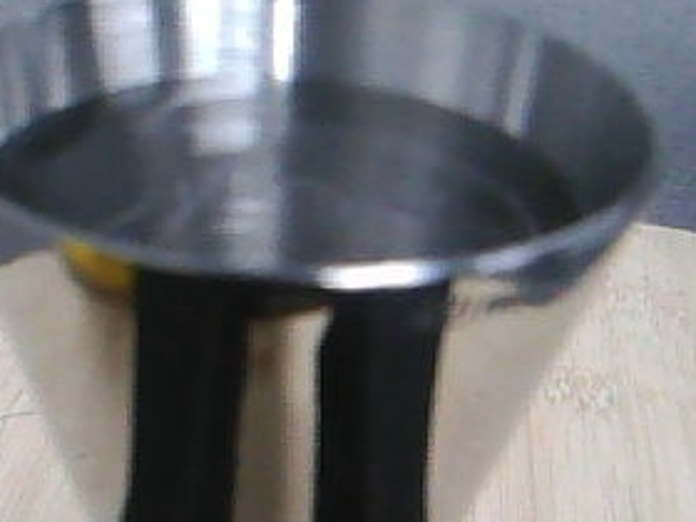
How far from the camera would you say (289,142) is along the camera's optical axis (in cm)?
10.1

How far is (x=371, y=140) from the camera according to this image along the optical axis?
0.100 m

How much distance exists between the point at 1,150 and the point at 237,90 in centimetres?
2.2

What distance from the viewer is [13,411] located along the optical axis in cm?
25.4

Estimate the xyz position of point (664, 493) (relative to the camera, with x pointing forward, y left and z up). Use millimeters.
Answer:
(263, -66, -49)

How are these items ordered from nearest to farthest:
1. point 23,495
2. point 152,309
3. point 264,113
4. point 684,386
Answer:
point 152,309 < point 264,113 < point 23,495 < point 684,386

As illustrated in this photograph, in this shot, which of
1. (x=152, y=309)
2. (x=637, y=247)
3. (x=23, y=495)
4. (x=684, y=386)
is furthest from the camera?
(x=637, y=247)

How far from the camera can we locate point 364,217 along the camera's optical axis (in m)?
0.100

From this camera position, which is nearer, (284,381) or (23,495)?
(284,381)

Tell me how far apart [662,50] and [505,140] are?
45.8 centimetres

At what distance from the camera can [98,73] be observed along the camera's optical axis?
0.315 feet

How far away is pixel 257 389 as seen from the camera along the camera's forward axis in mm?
66

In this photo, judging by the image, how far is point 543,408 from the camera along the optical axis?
281 mm

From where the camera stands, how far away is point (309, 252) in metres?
0.100

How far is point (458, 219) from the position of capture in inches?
3.81

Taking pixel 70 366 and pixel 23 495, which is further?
pixel 23 495

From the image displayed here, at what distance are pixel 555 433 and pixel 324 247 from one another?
0.605 ft

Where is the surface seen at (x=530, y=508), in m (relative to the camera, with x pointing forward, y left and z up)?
(0.253, -0.037, -0.050)

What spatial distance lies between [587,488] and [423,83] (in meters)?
0.179

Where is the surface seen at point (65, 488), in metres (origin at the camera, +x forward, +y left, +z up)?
(0.239, 0.056, -0.045)

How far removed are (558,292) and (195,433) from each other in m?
0.023

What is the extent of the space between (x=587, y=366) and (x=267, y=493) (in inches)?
9.17

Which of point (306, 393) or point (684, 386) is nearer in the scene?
point (306, 393)
